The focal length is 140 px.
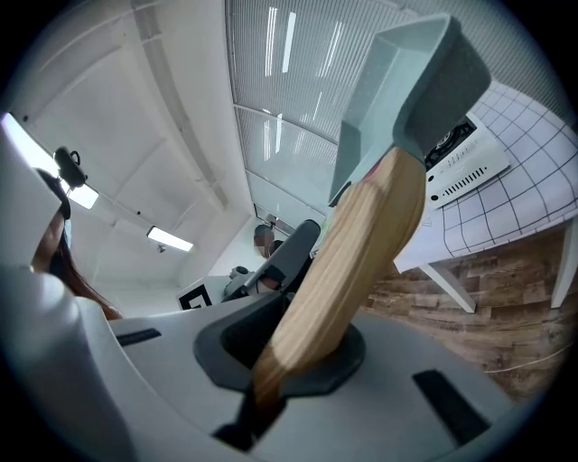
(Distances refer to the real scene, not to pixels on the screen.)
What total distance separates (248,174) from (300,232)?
8.085 feet

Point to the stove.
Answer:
(461, 159)

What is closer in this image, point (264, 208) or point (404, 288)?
point (404, 288)

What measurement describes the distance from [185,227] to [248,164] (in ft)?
7.868

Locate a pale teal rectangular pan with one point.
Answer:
[397, 81]

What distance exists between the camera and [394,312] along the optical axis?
93.1 centimetres

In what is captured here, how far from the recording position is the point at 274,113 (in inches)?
42.25

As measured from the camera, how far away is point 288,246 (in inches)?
5.12

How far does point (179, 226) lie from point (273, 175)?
265.1 centimetres

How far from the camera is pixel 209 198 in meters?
3.327

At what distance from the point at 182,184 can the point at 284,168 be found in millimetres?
2251

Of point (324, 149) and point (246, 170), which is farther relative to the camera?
point (246, 170)

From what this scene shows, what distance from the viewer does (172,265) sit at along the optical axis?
119.43 inches

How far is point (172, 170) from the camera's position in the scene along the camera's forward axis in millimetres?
1961

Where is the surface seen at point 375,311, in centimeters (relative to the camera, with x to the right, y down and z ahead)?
(90.0, 85.8, 114.8)

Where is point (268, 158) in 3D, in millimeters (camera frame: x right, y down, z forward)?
(-264, -946, 1688)

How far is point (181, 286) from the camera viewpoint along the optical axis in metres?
3.369

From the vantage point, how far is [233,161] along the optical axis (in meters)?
2.156

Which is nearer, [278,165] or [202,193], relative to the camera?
[278,165]
